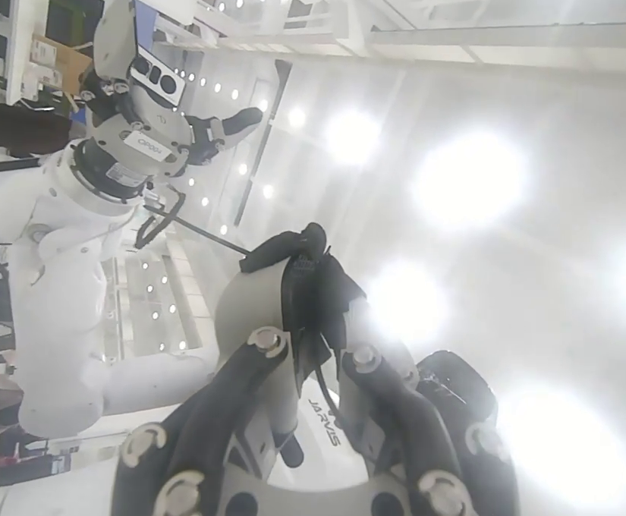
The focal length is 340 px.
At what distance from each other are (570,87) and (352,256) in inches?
109.95

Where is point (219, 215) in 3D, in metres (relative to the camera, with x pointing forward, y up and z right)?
(6.778, 0.826, -1.825)

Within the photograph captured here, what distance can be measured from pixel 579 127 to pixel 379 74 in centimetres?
261.9

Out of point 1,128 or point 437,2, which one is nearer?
point 1,128

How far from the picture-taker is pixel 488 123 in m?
3.53

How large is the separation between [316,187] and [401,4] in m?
2.52

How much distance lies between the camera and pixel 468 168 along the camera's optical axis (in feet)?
11.75

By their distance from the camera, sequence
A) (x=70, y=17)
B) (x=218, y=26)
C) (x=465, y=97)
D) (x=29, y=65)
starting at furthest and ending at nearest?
(x=218, y=26), (x=465, y=97), (x=70, y=17), (x=29, y=65)

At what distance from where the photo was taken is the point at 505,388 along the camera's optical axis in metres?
2.99

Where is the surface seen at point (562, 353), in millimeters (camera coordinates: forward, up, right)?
(2732, -803, 2093)

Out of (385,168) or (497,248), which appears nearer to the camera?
(497,248)

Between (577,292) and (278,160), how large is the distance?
15.589 ft

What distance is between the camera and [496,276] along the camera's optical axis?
3192mm

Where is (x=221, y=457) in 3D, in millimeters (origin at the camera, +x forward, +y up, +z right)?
(68, -41, -18)

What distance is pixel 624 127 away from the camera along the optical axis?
107.11 inches

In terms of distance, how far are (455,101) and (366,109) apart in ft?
4.19

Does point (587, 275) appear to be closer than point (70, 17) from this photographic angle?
No

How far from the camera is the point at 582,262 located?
2.73 meters

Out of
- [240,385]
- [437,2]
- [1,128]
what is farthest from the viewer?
[437,2]

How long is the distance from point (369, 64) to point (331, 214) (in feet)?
7.05

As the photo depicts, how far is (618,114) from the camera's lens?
2764 millimetres

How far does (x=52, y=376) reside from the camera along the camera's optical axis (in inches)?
14.40

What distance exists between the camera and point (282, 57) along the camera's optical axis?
6185 mm
